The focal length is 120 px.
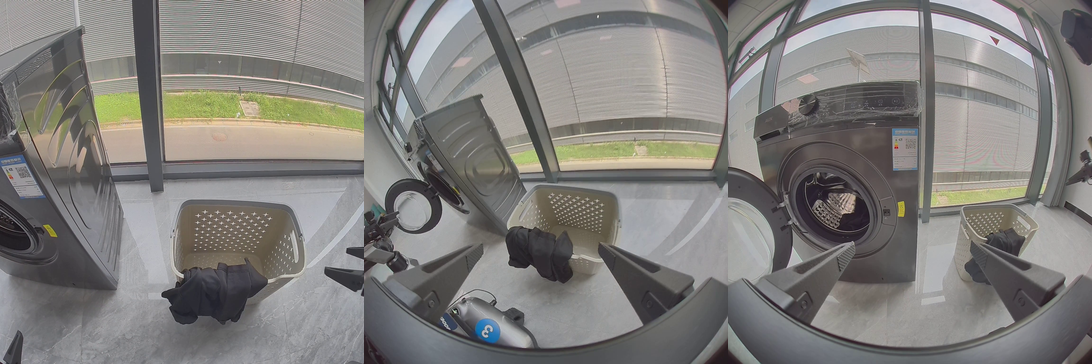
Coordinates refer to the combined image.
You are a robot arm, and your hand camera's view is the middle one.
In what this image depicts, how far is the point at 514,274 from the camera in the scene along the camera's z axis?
585 millimetres

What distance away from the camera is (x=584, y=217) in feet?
1.91

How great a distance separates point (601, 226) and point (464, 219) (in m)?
1.09

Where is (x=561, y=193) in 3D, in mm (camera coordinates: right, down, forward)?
(71, 52, 546)

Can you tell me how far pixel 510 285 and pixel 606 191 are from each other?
68.5 cm

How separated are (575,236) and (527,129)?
717mm

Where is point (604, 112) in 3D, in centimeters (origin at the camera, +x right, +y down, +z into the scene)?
(36.4, -42.4, 66.3)

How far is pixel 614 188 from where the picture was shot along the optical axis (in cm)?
85.7

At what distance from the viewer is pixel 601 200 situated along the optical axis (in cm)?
46.0

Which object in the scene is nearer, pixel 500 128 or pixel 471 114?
pixel 471 114

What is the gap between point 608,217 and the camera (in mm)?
479

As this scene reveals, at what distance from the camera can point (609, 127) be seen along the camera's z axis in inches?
28.29

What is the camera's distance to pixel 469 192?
1.693 feet

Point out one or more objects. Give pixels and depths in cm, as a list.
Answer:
- basket (594,208): 50.8 cm

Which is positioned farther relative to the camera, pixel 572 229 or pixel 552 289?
pixel 572 229

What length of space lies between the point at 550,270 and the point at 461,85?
55.62 inches

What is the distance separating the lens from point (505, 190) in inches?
29.58

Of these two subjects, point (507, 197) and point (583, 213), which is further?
point (507, 197)
